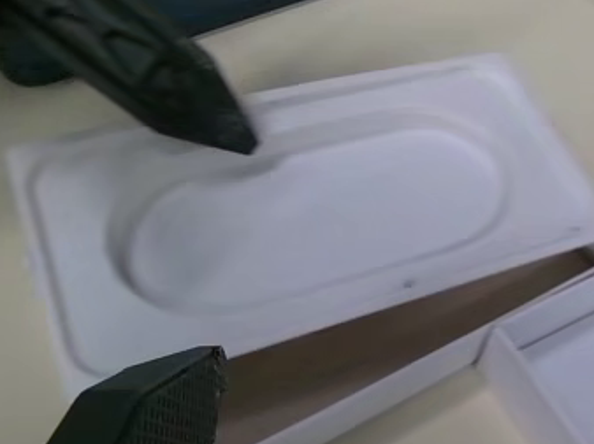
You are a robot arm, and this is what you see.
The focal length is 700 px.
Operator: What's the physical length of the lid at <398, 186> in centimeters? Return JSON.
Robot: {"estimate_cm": 17.5}
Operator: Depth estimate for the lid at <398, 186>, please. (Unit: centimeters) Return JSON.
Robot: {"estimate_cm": 23.0}
